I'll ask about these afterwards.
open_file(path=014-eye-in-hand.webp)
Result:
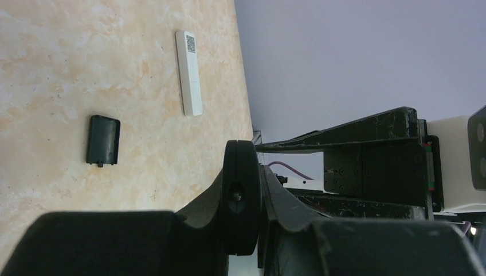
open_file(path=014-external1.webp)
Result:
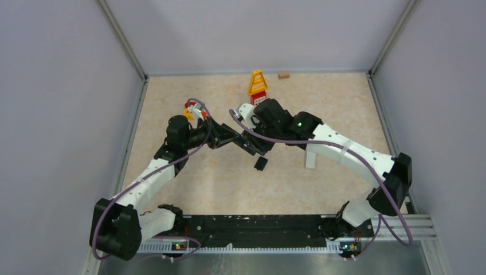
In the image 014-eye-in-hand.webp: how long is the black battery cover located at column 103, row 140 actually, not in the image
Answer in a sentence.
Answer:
I'd say 2.4 in.
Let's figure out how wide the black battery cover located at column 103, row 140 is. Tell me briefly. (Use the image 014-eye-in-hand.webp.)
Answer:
Best guess: 1.4 in.
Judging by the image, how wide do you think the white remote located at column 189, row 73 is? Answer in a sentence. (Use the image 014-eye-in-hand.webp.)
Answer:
It measures about 1.4 in.
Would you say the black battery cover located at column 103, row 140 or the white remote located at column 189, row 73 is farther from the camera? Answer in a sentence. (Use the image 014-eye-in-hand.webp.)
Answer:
The white remote is farther.
